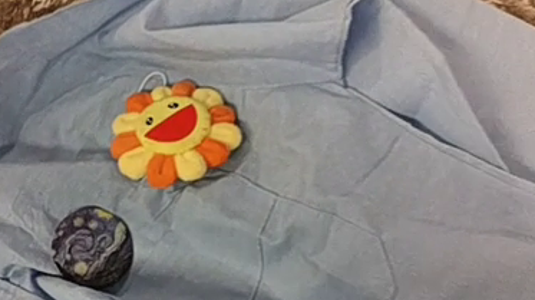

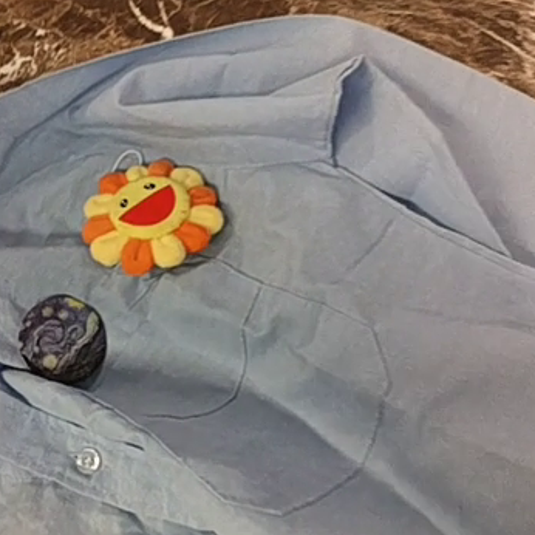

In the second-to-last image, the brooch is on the left.
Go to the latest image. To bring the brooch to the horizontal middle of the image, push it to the right.
